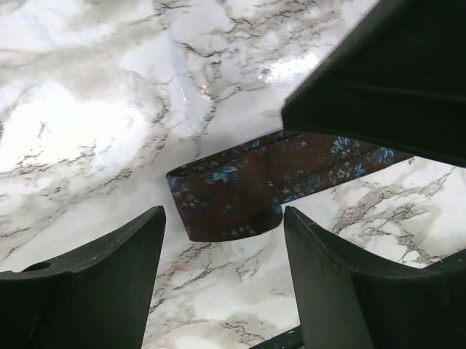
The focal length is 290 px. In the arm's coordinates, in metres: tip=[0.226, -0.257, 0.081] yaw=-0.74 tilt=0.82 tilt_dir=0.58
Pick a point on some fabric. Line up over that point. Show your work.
Fabric: pixel (230, 193)
Where the gripper would land: (212, 204)
Gap right in the picture: about 0.011 m
Gap up in the picture: about 0.007 m
Picture right, in the arm's axes = (cos(yaw), sin(yaw)) = (cos(-0.74), sin(-0.74)) = (0.738, -0.674)
Picture up, in the arm's axes = (-sin(yaw), cos(yaw)) = (0.674, 0.738)
Move = gap right * picture right + gap up * picture up = 0.011 * (0.738, -0.674) + 0.007 * (0.674, 0.738) = (0.013, -0.002) m
Goal = tip + move = (0.226, -0.257) + (0.013, -0.002) = (0.239, -0.259) m
Distance to move = sqrt(0.013^2 + (-0.002)^2) = 0.013 m
Lined up already (within 0.02 m)? 0.013 < 0.02, so yes
